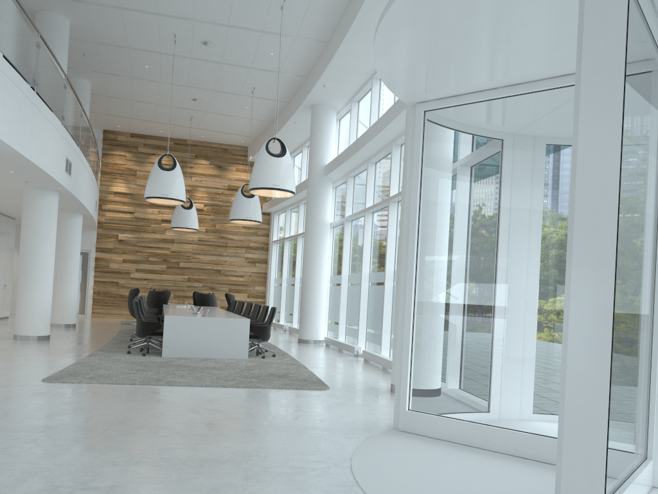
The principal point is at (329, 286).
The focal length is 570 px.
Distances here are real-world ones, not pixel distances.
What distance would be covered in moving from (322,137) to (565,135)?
10.5m

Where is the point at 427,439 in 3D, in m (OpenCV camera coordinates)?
(0.89, 1.37, 5.13)

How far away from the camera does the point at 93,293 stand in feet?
66.3

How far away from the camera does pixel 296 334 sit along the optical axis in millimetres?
17815

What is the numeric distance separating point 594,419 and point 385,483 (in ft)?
5.83

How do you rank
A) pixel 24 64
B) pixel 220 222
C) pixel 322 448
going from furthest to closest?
1. pixel 220 222
2. pixel 24 64
3. pixel 322 448

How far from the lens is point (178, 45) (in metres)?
12.9

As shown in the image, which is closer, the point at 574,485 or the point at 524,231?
the point at 574,485

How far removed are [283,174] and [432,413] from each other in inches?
246

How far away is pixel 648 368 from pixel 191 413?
4.35m

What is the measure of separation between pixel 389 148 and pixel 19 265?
25.7ft

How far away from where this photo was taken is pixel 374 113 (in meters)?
12.5

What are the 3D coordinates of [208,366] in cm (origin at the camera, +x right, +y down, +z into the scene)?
(-191, 127, 902)

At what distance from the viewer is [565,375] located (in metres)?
2.57

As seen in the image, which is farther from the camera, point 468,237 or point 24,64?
point 24,64

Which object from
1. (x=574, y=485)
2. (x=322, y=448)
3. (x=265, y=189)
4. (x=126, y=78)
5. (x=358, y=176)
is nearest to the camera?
(x=574, y=485)

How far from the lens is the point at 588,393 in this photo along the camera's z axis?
2.42 m

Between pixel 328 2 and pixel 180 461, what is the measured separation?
9311mm

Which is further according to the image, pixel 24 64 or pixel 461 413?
pixel 24 64

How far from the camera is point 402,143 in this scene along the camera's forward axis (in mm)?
10851

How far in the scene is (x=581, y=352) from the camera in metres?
2.44

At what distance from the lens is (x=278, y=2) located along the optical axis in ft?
35.2

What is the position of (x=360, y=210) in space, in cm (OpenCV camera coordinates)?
(73, -180, 1342)
